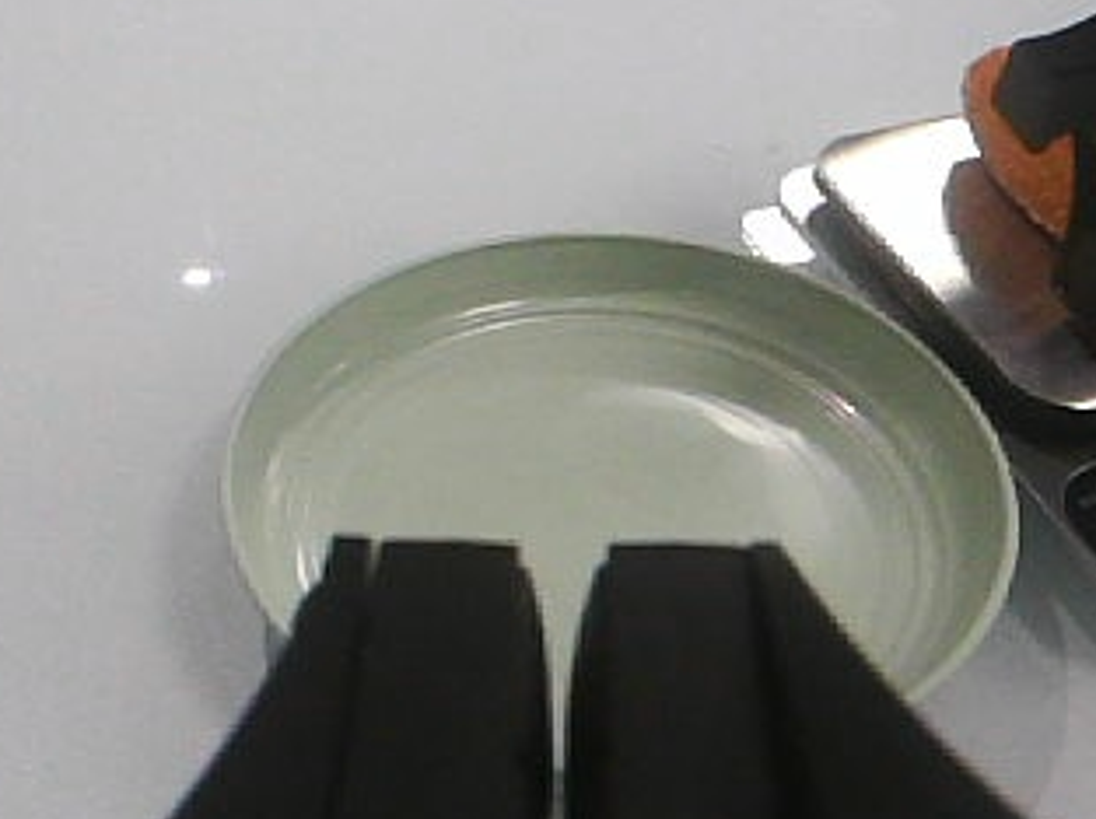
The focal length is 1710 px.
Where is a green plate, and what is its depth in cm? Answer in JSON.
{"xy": [558, 397], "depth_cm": 48.3}
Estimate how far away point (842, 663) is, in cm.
9.6
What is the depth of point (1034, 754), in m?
0.399
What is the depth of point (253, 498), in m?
0.423
